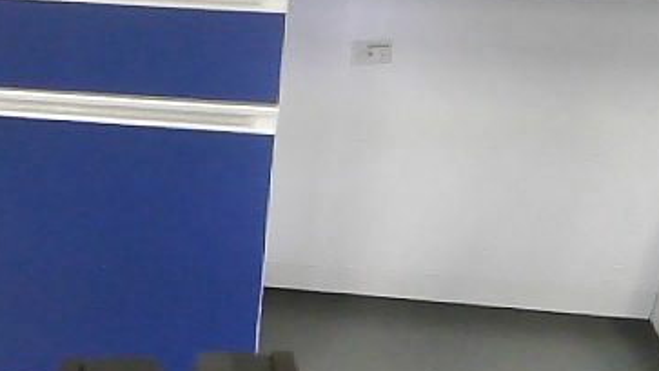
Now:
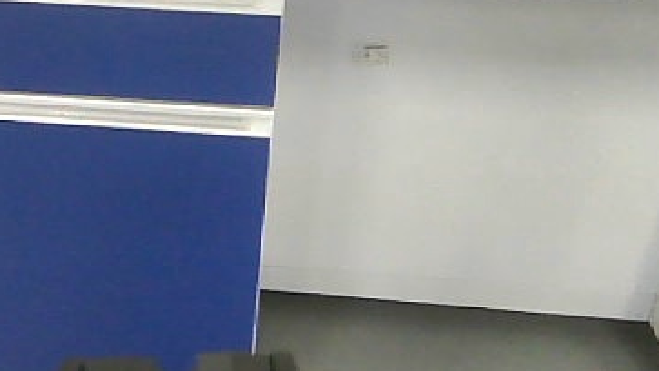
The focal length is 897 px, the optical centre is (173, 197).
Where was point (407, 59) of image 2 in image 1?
[410, 57]
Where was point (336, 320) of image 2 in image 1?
[339, 318]
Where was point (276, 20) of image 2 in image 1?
[281, 18]
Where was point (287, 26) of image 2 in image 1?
[292, 24]
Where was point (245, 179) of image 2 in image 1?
[249, 175]
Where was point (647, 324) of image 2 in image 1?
[648, 322]
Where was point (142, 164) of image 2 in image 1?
[147, 161]
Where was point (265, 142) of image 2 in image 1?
[269, 139]
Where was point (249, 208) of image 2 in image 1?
[253, 204]
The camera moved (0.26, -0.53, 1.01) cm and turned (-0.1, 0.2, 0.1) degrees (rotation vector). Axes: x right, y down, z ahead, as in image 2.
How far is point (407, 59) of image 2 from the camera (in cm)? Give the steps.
Match in image 1: (410, 57)
Lens distortion: small
With the camera's turn undone = (410, 57) rotated by (0.1, -0.2, -0.1) degrees = (406, 55)
Shift in y = 55 - 59 = -4 px, too small to triangulate
Depth ≈ 130.0 cm
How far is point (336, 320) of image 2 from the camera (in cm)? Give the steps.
Match in image 1: (339, 318)
Lens distortion: small
With the camera's turn undone = (339, 318) rotated by (0.1, -0.2, -0.1) degrees = (336, 316)
Shift in y = 316 - 320 = -4 px, too small to triangulate
Depth ≈ 145.1 cm
